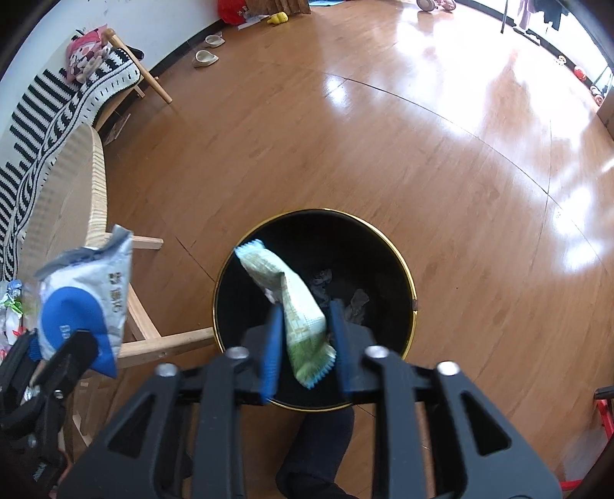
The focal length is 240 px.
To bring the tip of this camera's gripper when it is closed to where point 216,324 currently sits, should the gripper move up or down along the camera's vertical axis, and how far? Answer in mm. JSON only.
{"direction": "down", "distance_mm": 55}

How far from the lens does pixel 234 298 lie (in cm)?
31.8

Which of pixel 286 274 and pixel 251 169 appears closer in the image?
pixel 286 274

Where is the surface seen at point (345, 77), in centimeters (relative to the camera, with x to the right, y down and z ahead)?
(13.9, -64.7, 69.2)

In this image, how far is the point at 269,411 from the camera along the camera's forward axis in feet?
1.518

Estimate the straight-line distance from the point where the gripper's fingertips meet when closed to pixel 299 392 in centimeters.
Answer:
20.0

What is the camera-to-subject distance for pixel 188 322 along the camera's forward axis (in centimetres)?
56.9

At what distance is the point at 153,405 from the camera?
5.0 cm

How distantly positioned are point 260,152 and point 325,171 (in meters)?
0.220

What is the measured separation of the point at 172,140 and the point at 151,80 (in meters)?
0.455

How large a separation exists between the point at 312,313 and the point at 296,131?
67.8cm

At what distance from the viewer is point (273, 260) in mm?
135

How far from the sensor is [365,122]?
0.613 meters

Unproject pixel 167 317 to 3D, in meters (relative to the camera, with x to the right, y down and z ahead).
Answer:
(-0.413, 0.194, 0.588)

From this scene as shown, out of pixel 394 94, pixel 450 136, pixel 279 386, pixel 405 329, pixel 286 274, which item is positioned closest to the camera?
pixel 286 274

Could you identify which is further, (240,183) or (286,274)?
(240,183)

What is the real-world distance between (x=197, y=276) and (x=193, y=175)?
35.8cm

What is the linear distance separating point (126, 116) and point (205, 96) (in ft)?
2.975

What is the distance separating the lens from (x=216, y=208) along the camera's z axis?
2.106ft

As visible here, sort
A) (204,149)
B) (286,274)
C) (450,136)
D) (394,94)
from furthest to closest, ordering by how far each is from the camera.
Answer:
1. (204,149)
2. (394,94)
3. (450,136)
4. (286,274)

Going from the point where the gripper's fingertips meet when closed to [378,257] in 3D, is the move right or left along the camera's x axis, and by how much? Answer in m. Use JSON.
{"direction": "right", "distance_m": 0.087}

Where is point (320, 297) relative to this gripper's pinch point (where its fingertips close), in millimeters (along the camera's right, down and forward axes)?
(23, 52, 321)

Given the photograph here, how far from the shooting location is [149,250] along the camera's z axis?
0.673 meters

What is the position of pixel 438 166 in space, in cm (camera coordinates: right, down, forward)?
(34.8, -22.9, 53.0)

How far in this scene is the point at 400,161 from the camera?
21.93 inches

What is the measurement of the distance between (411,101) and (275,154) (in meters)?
0.484

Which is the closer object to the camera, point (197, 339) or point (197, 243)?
point (197, 339)
